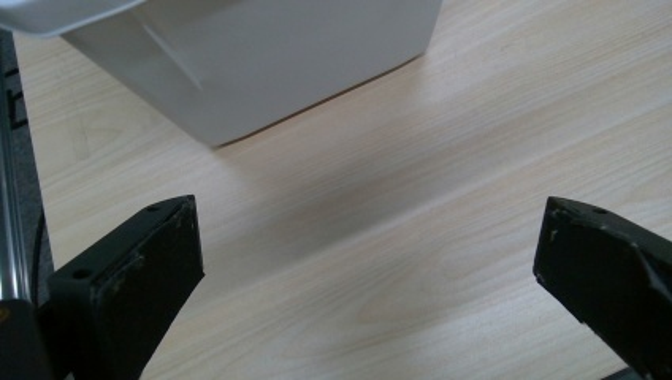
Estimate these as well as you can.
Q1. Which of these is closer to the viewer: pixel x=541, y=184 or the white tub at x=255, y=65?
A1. white tub at x=255, y=65

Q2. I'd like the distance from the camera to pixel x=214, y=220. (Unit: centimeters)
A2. 20.1

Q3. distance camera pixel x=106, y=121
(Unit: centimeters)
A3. 22.6

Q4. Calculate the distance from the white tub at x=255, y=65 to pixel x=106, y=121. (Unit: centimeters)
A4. 13.7

